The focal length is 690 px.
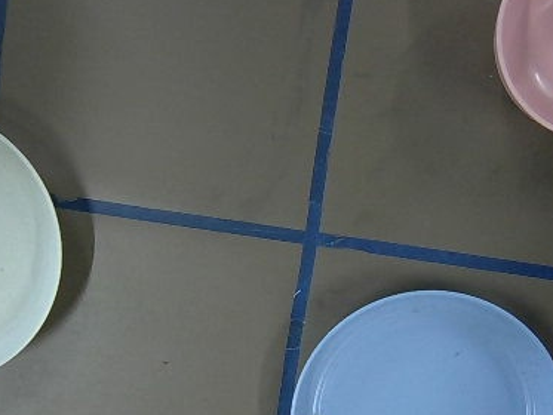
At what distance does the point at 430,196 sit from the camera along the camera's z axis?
501 mm

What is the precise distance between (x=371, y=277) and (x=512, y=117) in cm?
15.1

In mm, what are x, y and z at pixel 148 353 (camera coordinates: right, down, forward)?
(-96, 110, 511)

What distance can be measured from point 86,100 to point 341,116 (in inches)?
7.24

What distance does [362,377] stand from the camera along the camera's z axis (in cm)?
50.3

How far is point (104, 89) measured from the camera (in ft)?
1.653

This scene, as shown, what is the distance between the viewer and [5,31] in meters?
0.504

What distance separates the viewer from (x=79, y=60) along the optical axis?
503mm

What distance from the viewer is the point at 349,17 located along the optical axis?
19.57 inches

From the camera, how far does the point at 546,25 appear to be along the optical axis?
1.587 feet

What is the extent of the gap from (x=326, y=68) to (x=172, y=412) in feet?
0.915

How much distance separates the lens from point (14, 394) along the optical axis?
1.692 ft

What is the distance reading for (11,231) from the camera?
1.645 feet

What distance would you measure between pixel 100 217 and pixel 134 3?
0.154m

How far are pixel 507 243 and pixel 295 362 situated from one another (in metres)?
0.178

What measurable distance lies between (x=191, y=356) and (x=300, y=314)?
8.7cm

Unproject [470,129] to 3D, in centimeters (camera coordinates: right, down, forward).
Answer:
(13.8, -5.5, 49.8)

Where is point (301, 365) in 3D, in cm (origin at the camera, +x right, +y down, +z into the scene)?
(1.9, 11.8, 50.9)
